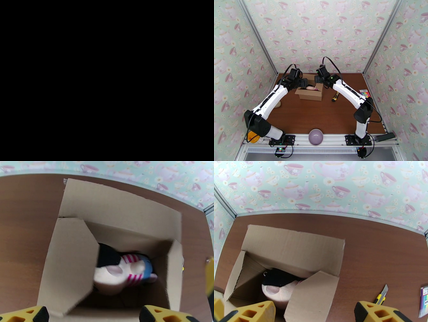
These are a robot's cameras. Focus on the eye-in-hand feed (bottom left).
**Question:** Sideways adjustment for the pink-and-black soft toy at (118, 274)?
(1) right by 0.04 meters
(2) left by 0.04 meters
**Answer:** (1)

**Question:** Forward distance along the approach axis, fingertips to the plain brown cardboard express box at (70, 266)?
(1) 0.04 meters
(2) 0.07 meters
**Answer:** (2)

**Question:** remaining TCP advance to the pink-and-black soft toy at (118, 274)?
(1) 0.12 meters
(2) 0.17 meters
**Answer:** (1)

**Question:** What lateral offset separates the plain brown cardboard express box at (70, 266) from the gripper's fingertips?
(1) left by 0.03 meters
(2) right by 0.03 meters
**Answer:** (1)

